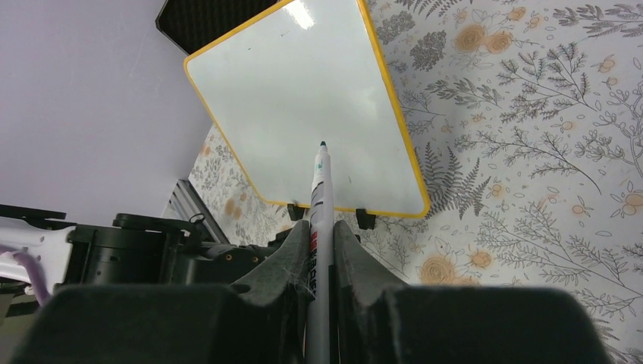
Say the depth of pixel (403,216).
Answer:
423 millimeters.
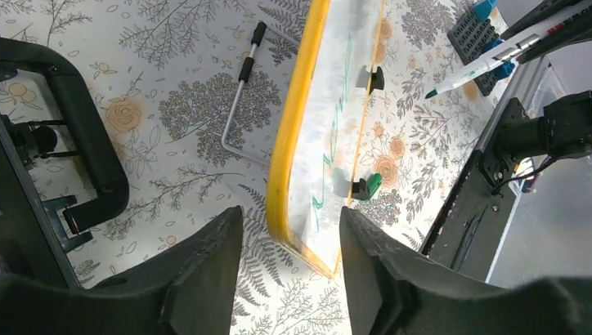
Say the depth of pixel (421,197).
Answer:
483 millimeters.
